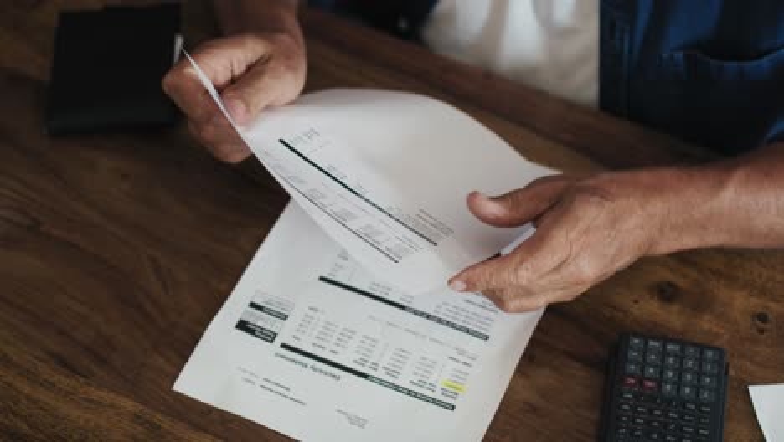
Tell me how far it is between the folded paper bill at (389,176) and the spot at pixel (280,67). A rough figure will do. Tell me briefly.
Straight line: 12 cm.
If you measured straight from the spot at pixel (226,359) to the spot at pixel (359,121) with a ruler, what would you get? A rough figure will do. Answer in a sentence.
My estimate is 18 cm.
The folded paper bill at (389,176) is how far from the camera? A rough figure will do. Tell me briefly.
91 cm from the camera.
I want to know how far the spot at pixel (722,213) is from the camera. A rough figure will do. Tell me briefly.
Approximately 91 cm.
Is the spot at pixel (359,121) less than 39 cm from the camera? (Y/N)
N.
